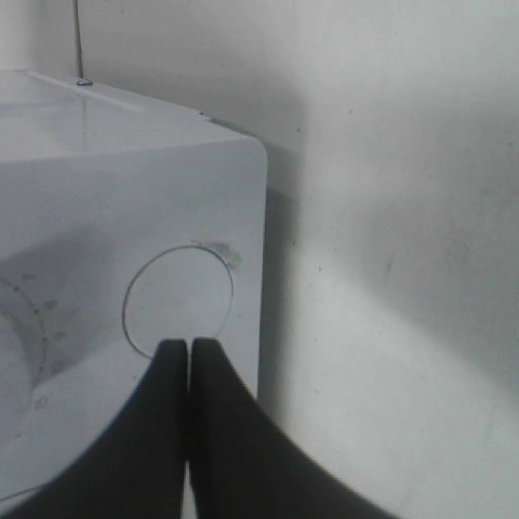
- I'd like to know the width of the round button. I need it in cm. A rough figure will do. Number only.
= 3
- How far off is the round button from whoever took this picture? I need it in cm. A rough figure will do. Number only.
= 16
